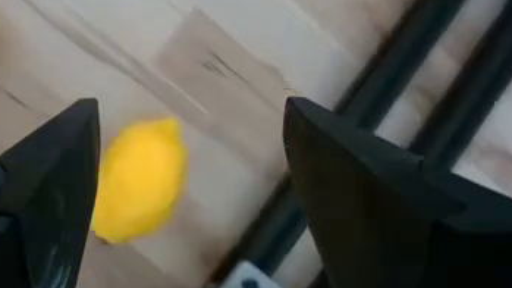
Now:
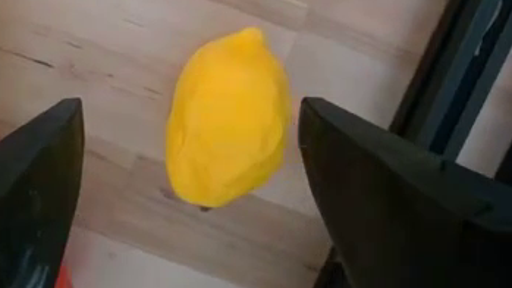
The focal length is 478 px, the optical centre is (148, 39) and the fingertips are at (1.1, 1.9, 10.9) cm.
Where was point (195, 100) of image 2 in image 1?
[124, 157]
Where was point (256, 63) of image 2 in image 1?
[171, 145]
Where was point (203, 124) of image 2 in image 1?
[124, 176]
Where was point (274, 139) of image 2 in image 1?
[168, 200]
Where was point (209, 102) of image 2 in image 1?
[133, 161]
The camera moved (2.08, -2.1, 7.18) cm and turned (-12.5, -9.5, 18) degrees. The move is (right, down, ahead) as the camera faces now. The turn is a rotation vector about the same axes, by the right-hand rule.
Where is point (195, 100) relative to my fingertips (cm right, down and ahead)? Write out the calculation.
In image 1: (124, 157)
Lens distortion: small
Corrected for the turn = (124, 157) rotated by (12.5, 9.5, -18) degrees = (223, 42)
Shift in y = 42 - 100 = -58 px
Pixels from centre = 42 - 39 = 3 px
Depth = (focal length · move down - pixels from centre · move ahead) / shift = (478 · (-2.1) - 3 · 7.18) / (-58) = (-1003.8 - 21.54) / (-58) = -1025.34 / (-58) = 17.7 cm
Right of the camera = (x - centre x) · depth / focal length = (195 - 148) · 17.7 / 478 = 1.7 cm
Down from the camera = (y - centre y) · depth / focal length = (100 - 39) · 17.7 / 478 = 2.3 cm
Offset = (right, down, depth) - fingertips = (1.7, 2.3, 17.7) - (1.1, 1.9, 10.9) = (0.6, 0.4, 6.8) cm
Between the fingers? no
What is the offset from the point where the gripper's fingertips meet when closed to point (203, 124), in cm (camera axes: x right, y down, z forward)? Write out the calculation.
In image 1: (124, 176)
Lens distortion: small
Corrected for the turn = (124, 176) rotated by (12.5, 9.5, -18) degrees = (228, 59)
Shift in y = 59 - 124 = -65 px
Pixels from centre = 59 - 39 = 20 px
Depth = (focal length · move down - pixels from centre · move ahead) / shift = (478 · (-2.1) - 20 · 7.18) / (-65) = (-1003.8 - 143.6) / (-65) = -1147.4 / (-65) = 17.7 cm
Right of the camera = (x - centre x) · depth / focal length = (203 - 148) · 17.7 / 478 = 2.0 cm
Down from the camera = (y - centre y) · depth / focal length = (124 - 39) · 17.7 / 478 = 3.1 cm
Offset = (right, down, depth) - fingertips = (2.0, 3.1, 17.7) - (1.1, 1.9, 10.9) = (0.9, 1.2, 6.8) cm
Between the fingers? no
